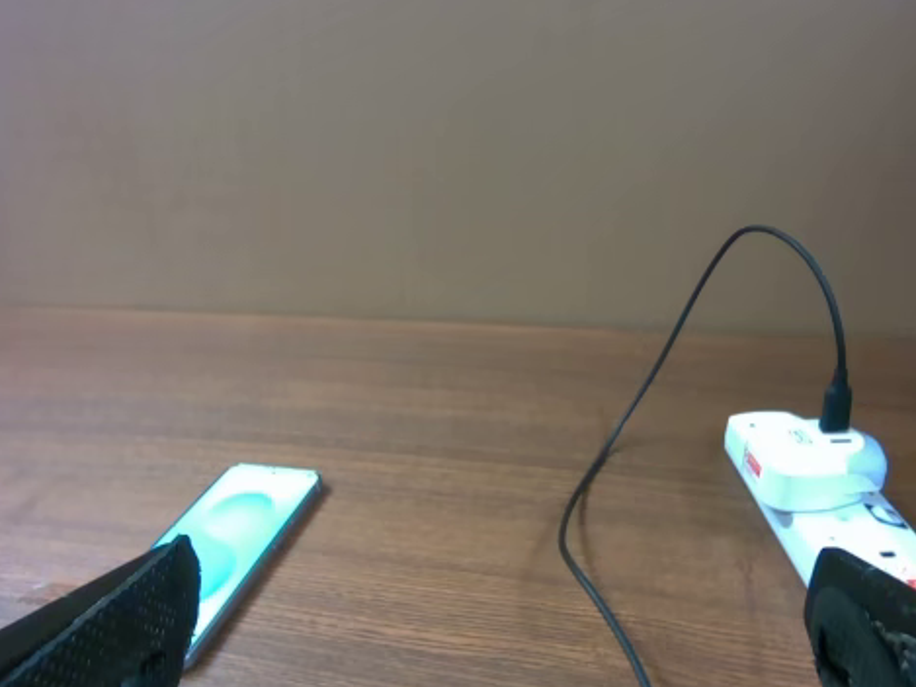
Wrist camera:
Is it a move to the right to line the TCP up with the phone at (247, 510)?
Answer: Nope.
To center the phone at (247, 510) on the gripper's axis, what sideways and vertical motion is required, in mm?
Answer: Left by 157 mm, then down by 180 mm.
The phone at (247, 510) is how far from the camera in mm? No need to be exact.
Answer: Around 383 mm.
